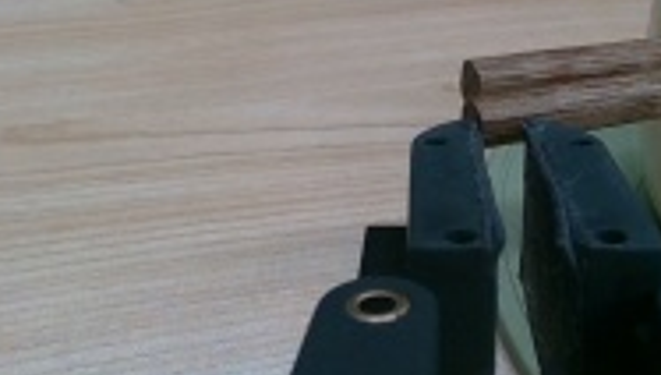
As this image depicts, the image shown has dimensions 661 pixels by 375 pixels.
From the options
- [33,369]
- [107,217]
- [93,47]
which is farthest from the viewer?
[93,47]

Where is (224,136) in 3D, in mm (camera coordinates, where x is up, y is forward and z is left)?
(13, 203, 27)

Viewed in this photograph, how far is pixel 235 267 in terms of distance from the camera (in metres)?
0.176

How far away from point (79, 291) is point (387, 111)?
3.58 inches

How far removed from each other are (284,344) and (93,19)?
0.402 ft

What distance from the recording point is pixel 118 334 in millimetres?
164

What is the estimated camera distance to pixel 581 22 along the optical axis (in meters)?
0.247

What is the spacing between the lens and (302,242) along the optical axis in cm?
18.1

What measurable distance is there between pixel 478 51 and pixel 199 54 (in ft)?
0.275

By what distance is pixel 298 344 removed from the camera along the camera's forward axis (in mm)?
163

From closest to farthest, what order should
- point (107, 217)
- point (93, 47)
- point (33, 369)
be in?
1. point (33, 369)
2. point (107, 217)
3. point (93, 47)

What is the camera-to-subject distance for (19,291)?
0.557 feet

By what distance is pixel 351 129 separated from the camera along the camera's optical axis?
20.7 cm

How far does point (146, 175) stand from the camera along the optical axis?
0.193m

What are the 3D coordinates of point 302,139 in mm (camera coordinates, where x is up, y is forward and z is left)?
(13, 204, 7)

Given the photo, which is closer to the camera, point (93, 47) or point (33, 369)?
point (33, 369)

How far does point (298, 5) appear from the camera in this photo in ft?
0.800

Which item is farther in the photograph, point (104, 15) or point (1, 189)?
point (104, 15)

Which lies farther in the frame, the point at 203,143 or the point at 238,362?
the point at 203,143

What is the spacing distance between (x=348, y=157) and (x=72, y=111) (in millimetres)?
72

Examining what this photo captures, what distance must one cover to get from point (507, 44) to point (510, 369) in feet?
0.376

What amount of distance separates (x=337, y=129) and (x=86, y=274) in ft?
0.237

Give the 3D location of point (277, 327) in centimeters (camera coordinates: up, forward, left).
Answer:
(-2.9, 16.6, 1.1)
